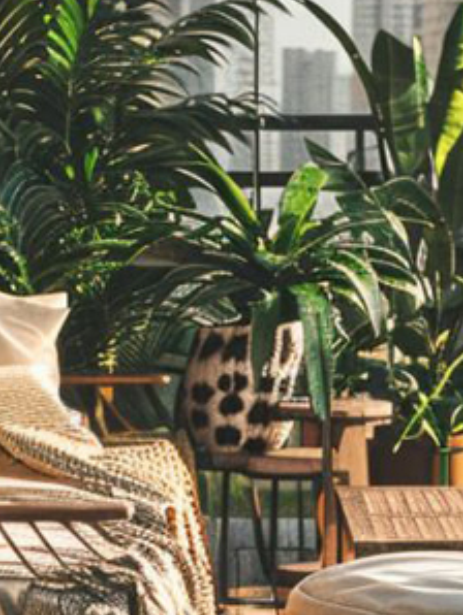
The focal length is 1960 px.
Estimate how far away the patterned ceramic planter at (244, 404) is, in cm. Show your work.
Endpoints: (231, 324), (231, 462)
Actual size ≈ 33.4 cm
Size in the image = 462 − 324 = 138 px
Depth = focal length × actual size ÷ size in the image = 1960 × 33.4 ÷ 138 = 474.4 cm
